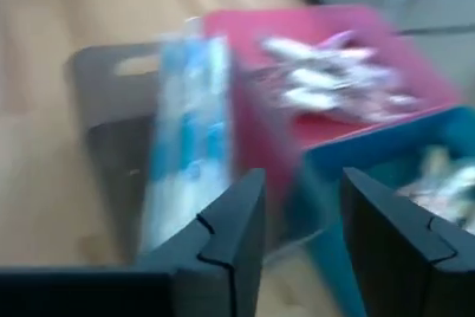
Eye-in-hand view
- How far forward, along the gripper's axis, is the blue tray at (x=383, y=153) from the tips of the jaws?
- Roughly 27.1 centimeters ahead of the tips.
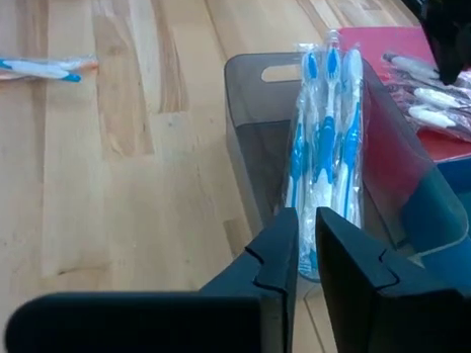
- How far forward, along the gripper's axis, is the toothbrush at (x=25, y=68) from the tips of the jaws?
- Roughly 23.1 centimeters ahead of the tips.
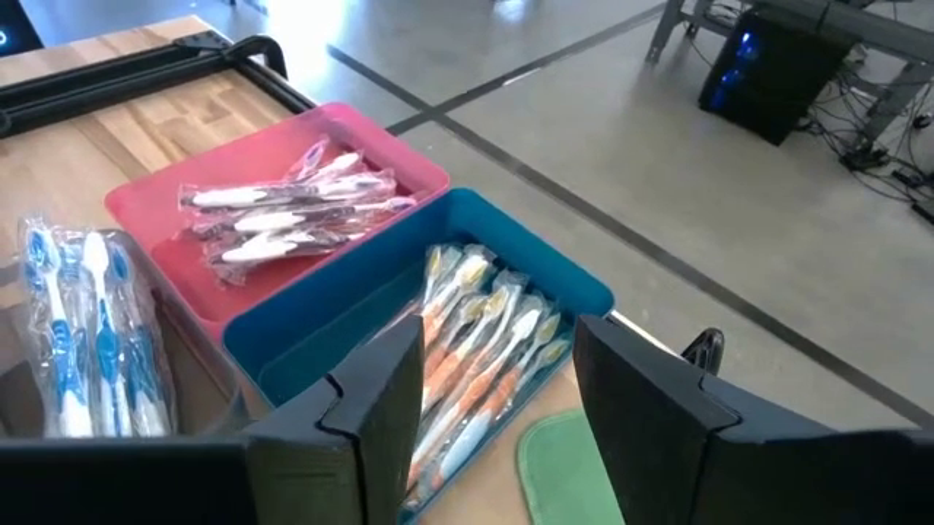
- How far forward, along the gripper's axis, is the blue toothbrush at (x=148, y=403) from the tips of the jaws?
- Roughly 16.2 centimeters ahead of the tips.
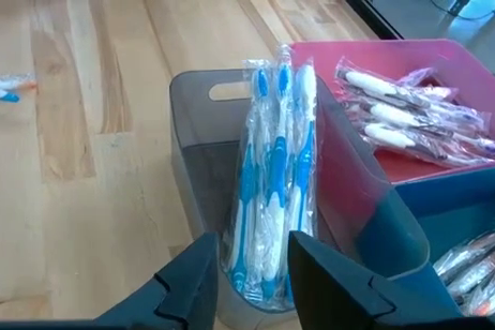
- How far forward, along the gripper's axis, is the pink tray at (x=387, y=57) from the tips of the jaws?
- Roughly 35.2 centimeters ahead of the tips.
